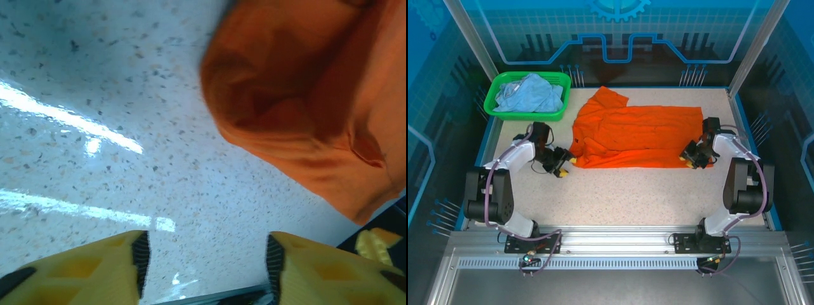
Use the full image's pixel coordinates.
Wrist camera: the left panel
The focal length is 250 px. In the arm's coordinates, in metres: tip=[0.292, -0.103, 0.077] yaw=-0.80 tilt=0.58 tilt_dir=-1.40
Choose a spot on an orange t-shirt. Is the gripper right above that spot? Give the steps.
Orange t-shirt: at (305, 95)
Spot straight below the gripper: (149, 141)
Offset right in the picture ~ 0.087 m
Offset up in the picture ~ 0.013 m
Picture right, in the arm's axes = (cos(yaw), sin(yaw)) = (cos(-0.80), sin(-0.80)) = (0.697, -0.717)
Picture up, in the arm's axes = (-sin(yaw), cos(yaw)) = (0.717, 0.697)
Move = offset right * picture right + offset up * picture up = 0.087 * (0.697, -0.717) + 0.013 * (0.717, 0.697) = (0.070, -0.053) m
Target = tip + move = (0.292, -0.103) + (0.070, -0.053) = (0.362, -0.156) m
Distance to move = sqrt(0.070**2 + (-0.053)**2) = 0.088 m
Lined up (within 0.02 m)? 0.088 >= 0.02, so no
